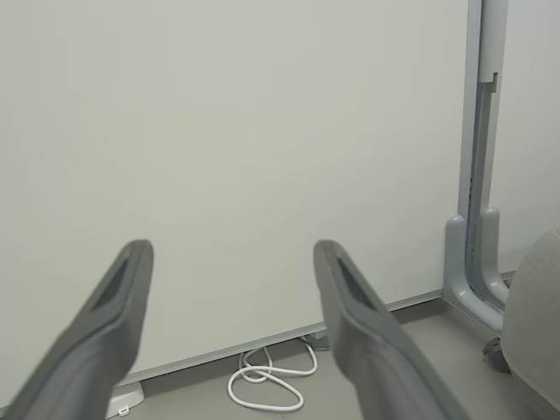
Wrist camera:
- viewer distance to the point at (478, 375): 30.9 inches
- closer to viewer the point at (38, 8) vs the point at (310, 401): The point at (38, 8)
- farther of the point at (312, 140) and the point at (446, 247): The point at (446, 247)
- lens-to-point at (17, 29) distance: 21.1 inches
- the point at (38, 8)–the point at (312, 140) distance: 17.5 inches
